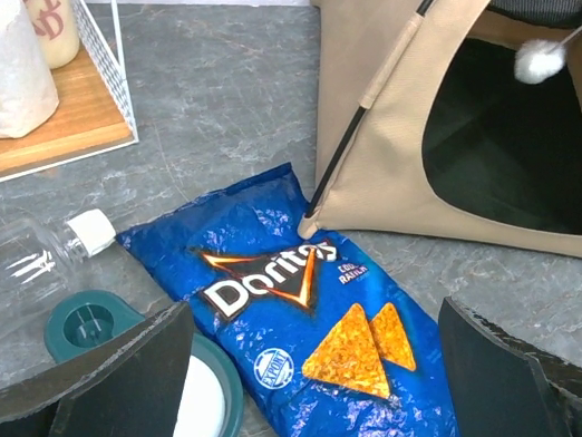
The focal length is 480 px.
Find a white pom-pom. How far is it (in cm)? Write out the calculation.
Position in the image: (542, 54)
Opposite edges: (515, 62), (564, 62)
Size in the image = 564 - 515 = 49 px
True size ≈ 7.0 cm
Depth = focal length · true size / size in the image = 480 · 7.0 / 49 = 68.6 cm
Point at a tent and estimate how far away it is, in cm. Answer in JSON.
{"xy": [579, 165], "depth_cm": 58.5}
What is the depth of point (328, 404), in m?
0.340
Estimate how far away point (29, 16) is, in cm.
40.1
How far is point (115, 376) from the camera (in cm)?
9.1
